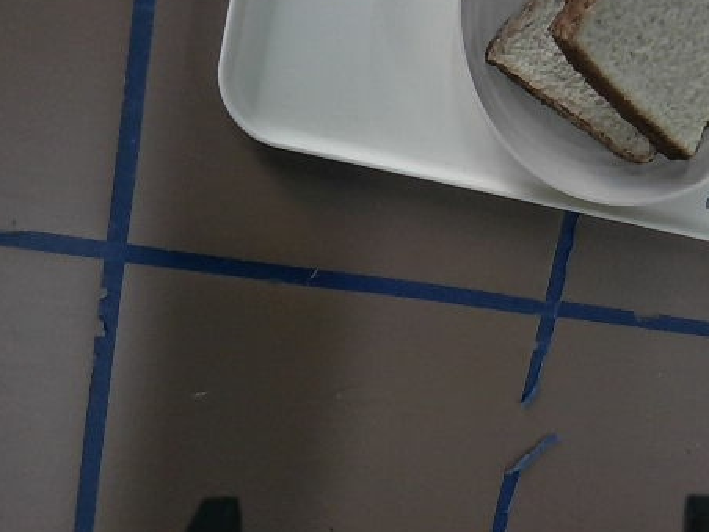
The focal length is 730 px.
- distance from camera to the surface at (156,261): 38.3 cm
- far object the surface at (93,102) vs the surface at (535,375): the surface at (535,375)
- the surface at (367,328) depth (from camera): 40.7 cm
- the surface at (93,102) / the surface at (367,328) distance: 18.2 cm
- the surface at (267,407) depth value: 41.0 cm
